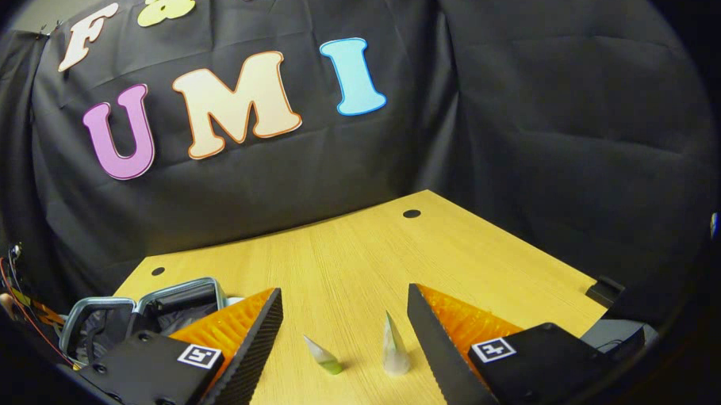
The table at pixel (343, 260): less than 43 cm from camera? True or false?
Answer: False
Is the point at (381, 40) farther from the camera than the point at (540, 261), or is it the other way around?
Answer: Probably the point at (381, 40).
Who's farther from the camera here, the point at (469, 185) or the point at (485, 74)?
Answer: Probably the point at (469, 185).
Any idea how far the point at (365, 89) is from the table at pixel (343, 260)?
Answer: 61.1 cm
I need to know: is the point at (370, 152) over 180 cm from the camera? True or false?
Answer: False
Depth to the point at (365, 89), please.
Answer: It's roughly 77.4 cm from the lens.
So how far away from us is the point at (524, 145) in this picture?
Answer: I'd say 76.6 cm.
